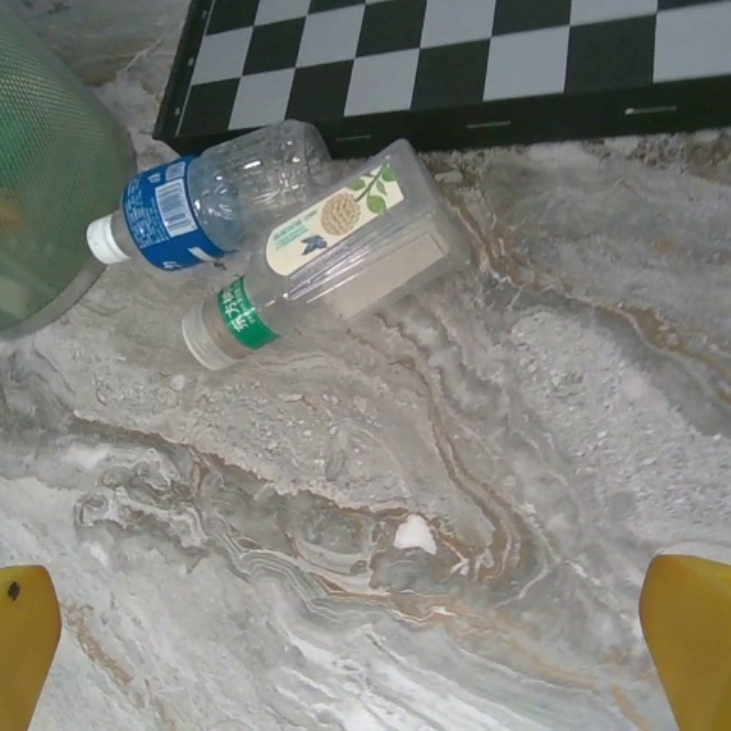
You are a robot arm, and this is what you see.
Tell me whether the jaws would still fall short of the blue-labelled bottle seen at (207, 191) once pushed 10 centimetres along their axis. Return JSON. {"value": true}
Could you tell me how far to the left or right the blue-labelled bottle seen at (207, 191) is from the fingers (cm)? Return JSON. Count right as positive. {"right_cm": -7.7}
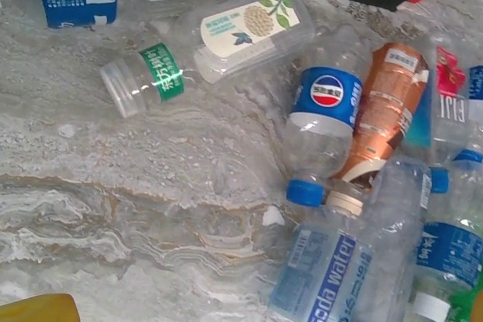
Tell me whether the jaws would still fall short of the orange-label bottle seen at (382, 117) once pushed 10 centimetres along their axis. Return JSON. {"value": true}
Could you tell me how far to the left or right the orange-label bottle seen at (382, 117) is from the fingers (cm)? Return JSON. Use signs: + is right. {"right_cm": 9.7}
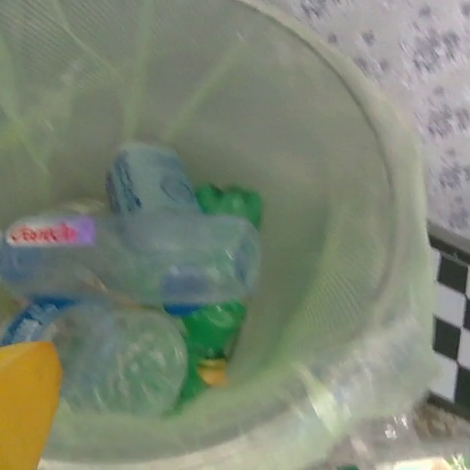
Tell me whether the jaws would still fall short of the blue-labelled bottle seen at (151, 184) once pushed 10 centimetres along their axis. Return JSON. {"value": true}
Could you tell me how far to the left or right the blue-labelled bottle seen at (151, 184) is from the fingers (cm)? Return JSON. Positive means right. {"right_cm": -9.7}
